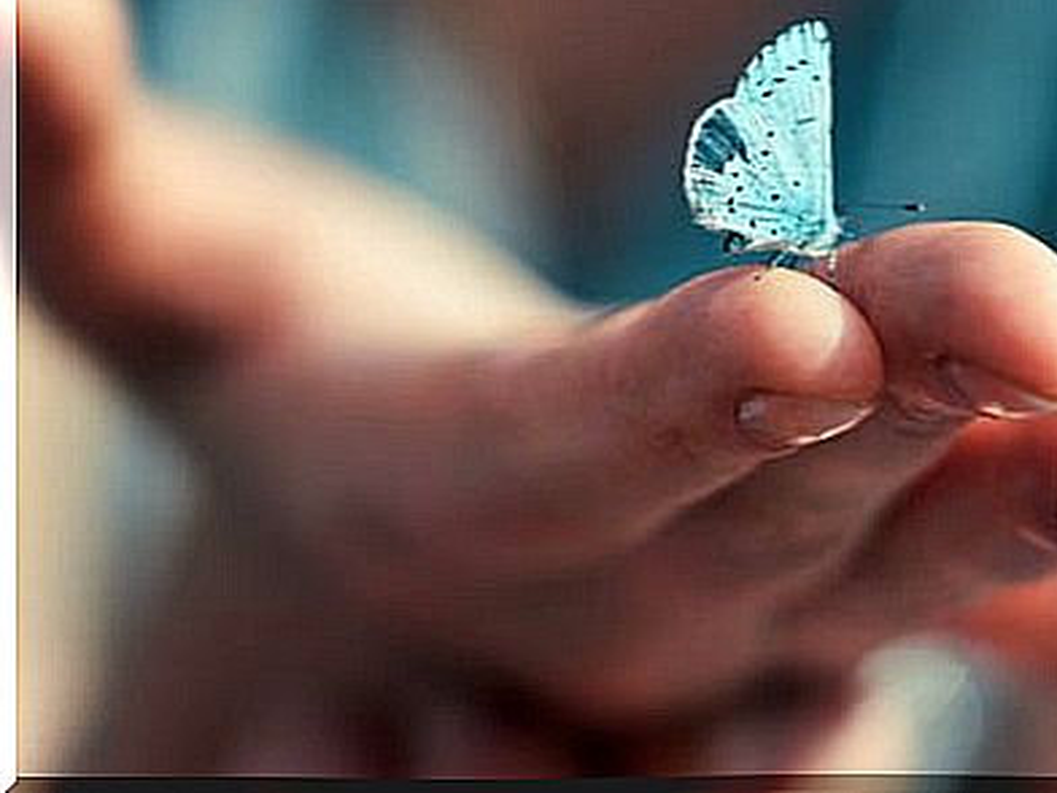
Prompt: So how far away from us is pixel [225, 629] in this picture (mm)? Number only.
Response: 249

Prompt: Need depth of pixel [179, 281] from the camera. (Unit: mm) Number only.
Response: 249

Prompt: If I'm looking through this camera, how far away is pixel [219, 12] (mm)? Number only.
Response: 249

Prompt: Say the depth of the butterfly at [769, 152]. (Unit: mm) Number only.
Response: 240

